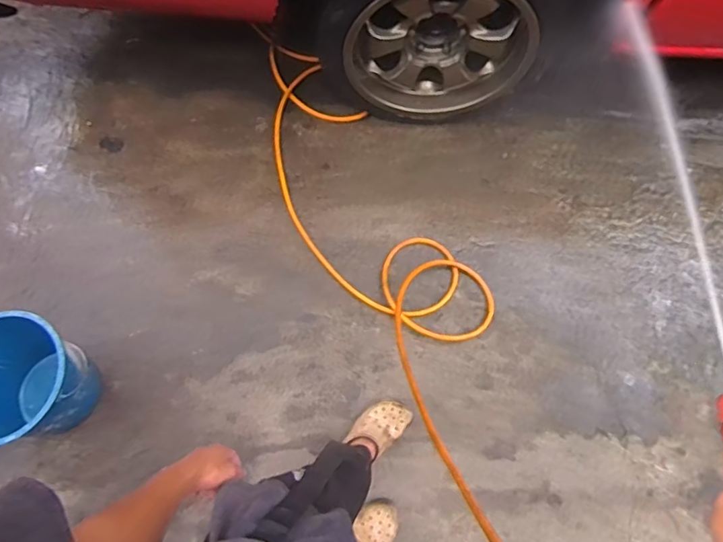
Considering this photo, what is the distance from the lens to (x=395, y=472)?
4.554ft

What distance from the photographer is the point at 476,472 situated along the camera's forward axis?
141.7cm

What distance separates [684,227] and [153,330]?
171.0 centimetres

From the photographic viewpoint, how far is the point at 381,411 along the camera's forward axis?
4.486 ft

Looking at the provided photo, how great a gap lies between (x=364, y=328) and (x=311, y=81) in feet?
2.881

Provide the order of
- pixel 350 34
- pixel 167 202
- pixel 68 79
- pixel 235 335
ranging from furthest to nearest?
1. pixel 68 79
2. pixel 167 202
3. pixel 235 335
4. pixel 350 34

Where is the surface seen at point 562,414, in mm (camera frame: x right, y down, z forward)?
(568, 407, 1494)

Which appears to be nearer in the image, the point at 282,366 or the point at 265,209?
the point at 282,366

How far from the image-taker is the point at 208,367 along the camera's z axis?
148.7 centimetres

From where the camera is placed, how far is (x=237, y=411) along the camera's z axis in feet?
4.623

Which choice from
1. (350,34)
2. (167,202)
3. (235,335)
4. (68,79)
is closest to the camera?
(350,34)

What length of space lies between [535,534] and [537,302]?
0.650m

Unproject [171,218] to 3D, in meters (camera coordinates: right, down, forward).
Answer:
(-0.621, -0.170, 1.659)

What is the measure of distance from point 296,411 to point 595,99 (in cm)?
140.6

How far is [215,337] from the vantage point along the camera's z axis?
1.524 meters

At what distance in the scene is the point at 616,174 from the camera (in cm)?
182.1

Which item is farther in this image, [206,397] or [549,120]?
[549,120]

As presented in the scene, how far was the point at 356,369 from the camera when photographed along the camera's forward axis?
1.476 m

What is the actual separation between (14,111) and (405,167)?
146.8 centimetres

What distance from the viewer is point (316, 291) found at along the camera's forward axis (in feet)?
5.052

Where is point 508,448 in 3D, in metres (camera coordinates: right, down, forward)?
(0.401, 0.485, 1.436)

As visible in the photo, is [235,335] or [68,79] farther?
[68,79]

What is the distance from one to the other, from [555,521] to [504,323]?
1.767ft
